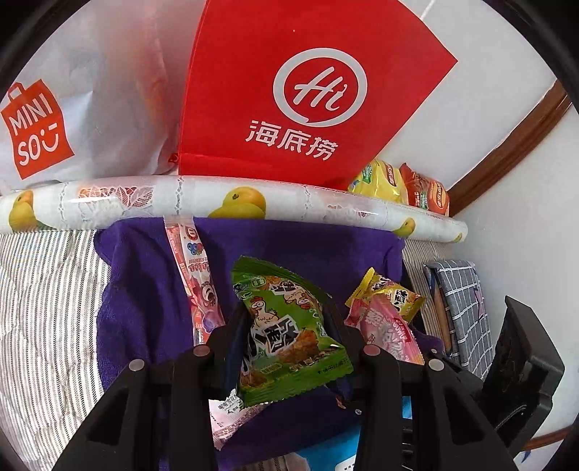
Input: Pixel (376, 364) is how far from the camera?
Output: About 2.6 inches.
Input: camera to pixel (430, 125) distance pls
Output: About 12.4 inches.
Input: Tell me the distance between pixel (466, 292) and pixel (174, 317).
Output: About 19.8 inches.
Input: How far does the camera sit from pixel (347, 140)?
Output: About 8.3 inches.
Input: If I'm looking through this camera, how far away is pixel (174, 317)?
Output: About 6.6 inches.
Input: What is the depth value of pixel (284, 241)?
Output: About 9.1 inches.
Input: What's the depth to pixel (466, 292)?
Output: About 13.5 inches.
